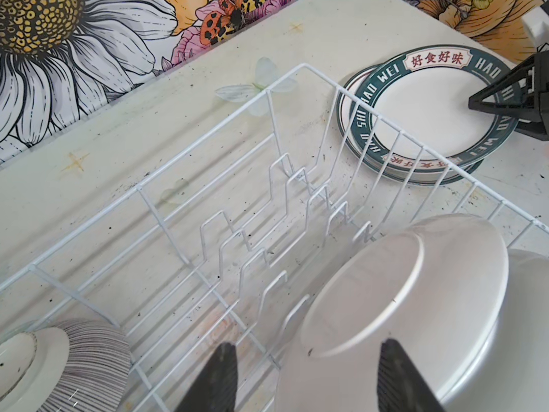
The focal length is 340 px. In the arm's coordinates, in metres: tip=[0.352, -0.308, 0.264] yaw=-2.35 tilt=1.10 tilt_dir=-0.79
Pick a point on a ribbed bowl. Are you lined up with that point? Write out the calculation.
Ribbed bowl: at (45, 401)
Where the gripper would land if it went straight down: (300, 404)
Error right in the picture: about -0.171 m
Error up in the picture: about 0.004 m
Picture right, in the arm's axes = (cos(yaw), sin(yaw)) = (cos(-2.35), sin(-2.35)) = (-0.703, -0.711)
Picture up, in the arm's axes = (-sin(yaw), cos(yaw)) = (0.711, -0.703)
Move = error right * picture right + error up * picture up = -0.171 * (-0.703, -0.711) + 0.004 * (0.711, -0.703) = (0.123, 0.119) m
Target = tip + move = (0.352, -0.308) + (0.123, 0.119) = (0.475, -0.189) m
Length of the move = sqrt(0.123^2 + 0.119^2) = 0.171 m
Lined up (within 0.02 m)? 0.171 >= 0.02, so no
